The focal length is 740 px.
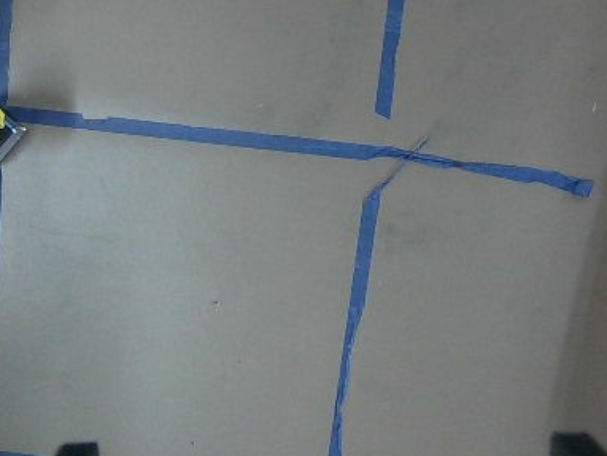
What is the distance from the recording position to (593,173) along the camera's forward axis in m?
0.47

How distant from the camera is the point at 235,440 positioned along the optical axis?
499 millimetres

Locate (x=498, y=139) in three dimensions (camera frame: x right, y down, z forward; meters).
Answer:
(0.121, -0.056, 0.464)

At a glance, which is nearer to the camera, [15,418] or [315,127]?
[315,127]

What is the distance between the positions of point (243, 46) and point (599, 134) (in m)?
0.23

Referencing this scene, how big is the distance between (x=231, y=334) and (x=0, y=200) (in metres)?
0.17

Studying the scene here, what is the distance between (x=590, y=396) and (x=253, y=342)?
220 mm

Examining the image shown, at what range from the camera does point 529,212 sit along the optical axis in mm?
472

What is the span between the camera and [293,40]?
0.45 meters

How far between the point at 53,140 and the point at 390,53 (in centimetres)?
22.0

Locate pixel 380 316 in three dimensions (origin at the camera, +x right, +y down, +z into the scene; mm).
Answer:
(49, 57, 484)

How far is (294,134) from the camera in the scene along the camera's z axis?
463 millimetres

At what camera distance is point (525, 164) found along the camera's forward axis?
46.6cm

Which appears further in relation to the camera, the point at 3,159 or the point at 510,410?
the point at 510,410

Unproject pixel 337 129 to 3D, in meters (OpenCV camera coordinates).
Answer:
(0.021, -0.062, 0.462)

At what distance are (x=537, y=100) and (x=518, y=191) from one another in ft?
0.19

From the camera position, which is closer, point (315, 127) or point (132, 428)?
point (315, 127)

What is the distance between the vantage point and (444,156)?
1.527ft

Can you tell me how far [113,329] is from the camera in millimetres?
486

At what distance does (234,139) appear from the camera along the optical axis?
46.3 cm

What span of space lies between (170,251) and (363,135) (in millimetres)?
144
